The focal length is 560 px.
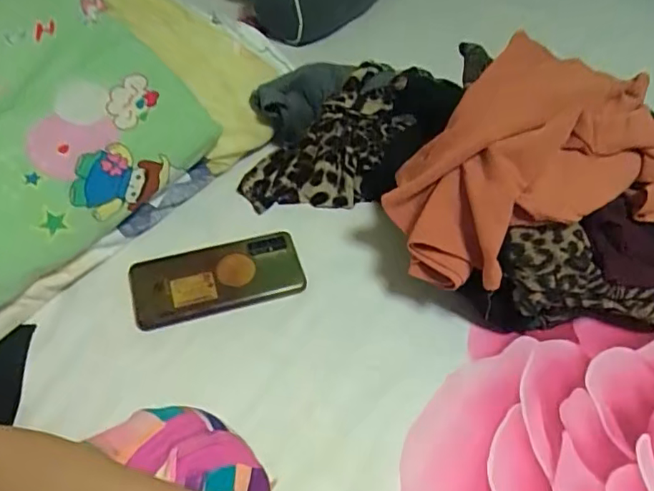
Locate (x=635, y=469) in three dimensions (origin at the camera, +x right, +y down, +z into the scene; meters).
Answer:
(0.256, 0.186, 0.450)

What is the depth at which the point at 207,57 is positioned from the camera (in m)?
0.599

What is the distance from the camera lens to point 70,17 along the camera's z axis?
1.789 ft

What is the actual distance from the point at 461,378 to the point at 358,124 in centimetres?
29.6

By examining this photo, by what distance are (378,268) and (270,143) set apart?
0.637 feet

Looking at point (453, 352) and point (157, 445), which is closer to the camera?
point (157, 445)

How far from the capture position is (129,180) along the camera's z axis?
0.522m

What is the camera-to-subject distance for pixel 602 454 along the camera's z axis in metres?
0.455

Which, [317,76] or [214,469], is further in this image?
[317,76]

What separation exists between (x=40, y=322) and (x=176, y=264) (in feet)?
0.420

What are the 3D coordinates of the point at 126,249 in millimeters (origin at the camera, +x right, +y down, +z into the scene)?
(-195, 4, 552)

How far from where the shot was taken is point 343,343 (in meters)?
0.505

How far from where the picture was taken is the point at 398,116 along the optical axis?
0.618 m

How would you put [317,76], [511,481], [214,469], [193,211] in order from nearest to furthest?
[214,469] < [511,481] < [193,211] < [317,76]

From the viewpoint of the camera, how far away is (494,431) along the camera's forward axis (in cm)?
46.5

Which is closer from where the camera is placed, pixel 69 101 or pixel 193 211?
pixel 69 101

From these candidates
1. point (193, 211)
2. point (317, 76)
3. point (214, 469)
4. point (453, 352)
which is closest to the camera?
point (214, 469)

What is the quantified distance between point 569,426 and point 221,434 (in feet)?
0.971

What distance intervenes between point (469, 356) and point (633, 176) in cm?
22.3

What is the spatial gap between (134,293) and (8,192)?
0.135 m

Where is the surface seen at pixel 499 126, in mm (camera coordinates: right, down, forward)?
(150, -104, 478)

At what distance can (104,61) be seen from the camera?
1.794ft

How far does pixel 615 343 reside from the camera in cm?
52.9
